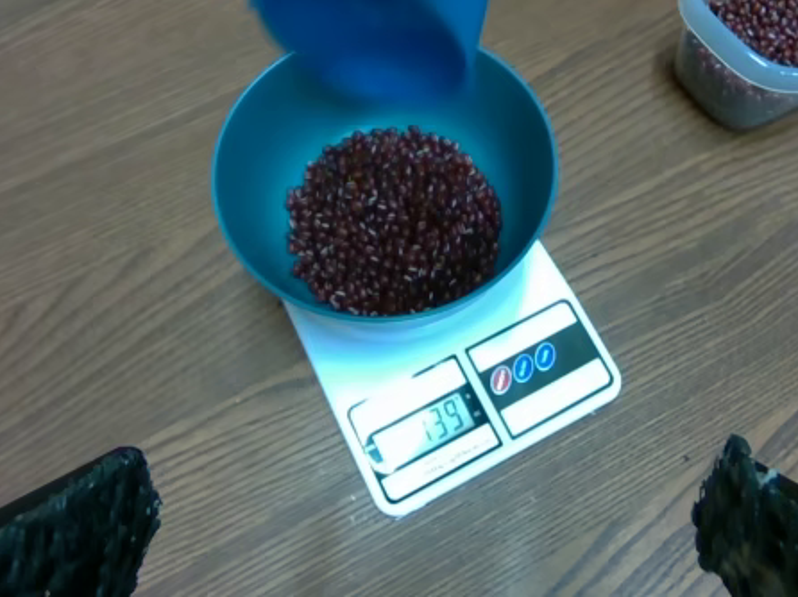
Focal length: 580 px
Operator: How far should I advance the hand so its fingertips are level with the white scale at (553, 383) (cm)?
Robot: 19.7 cm.
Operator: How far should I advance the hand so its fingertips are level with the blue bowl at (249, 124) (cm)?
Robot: 23.8 cm.
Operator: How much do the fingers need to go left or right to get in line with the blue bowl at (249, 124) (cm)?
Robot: Left 9.9 cm.
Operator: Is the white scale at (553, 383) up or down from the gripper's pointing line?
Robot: Down.
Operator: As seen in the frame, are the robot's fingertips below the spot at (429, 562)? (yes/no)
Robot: No.
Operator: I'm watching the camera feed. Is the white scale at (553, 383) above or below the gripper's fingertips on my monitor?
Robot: Above.
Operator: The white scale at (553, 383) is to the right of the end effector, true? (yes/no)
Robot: Yes.
